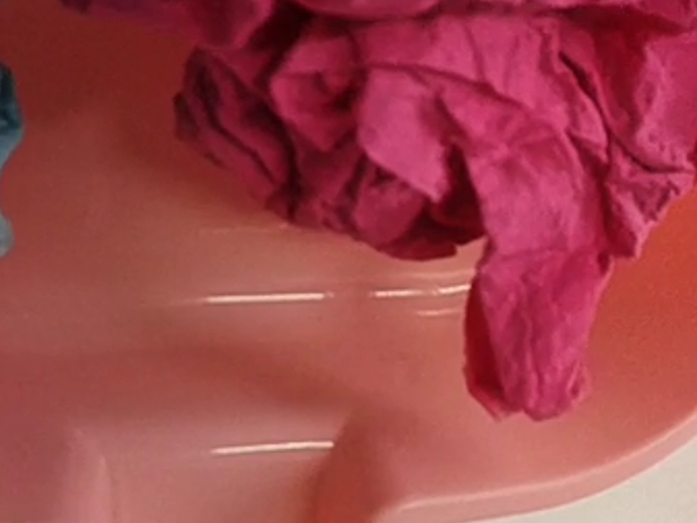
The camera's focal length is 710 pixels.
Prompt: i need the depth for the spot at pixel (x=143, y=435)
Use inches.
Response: About 2.6 in

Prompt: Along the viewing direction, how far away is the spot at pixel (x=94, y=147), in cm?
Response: About 7.2 cm

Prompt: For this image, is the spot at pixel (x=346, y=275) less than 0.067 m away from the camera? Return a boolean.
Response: False

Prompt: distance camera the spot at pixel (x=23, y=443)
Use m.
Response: About 0.063 m

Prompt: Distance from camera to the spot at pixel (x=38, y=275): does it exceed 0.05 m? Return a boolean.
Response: True

